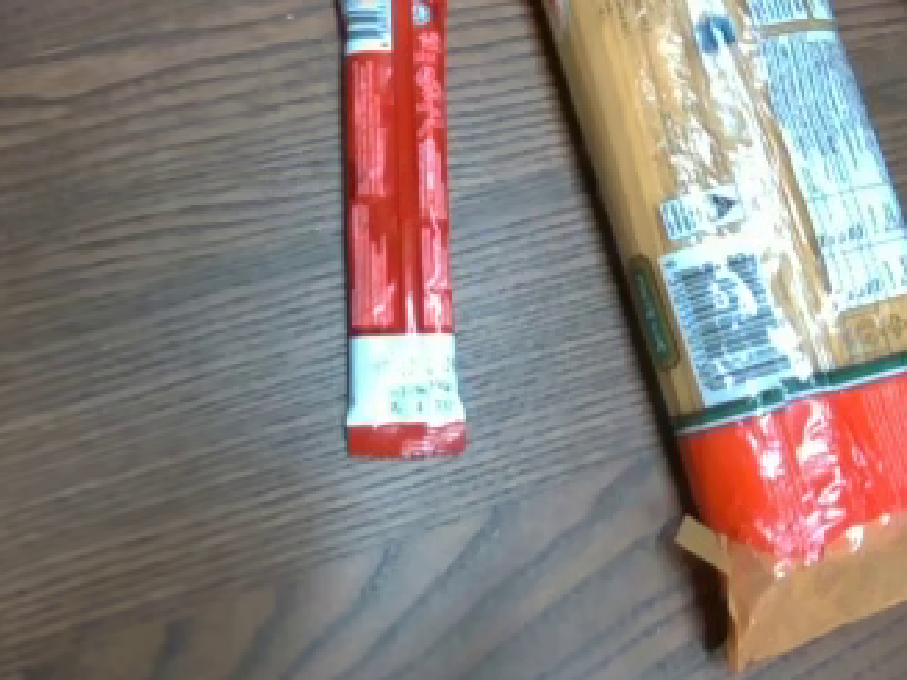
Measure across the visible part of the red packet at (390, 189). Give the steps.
Actual size ~ 2.8 cm
Opposite edges: (349, 191), (446, 188)
Size in the image = sqrt((446 - 349)**2 + (191 - 188)**2) = 97 px
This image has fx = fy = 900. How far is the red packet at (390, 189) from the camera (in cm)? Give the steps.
Distance from the camera = focal length * actual size / size in the image = 900 * 2.8 / 97 = 26.0 cm
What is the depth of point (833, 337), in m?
0.246
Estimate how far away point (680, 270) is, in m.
0.249
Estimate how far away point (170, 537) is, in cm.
24.3
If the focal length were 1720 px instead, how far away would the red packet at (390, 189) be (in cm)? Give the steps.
Distance from the camera = focal length * actual size / size in the image = 1720 * 2.8 / 97 = 49.6 cm
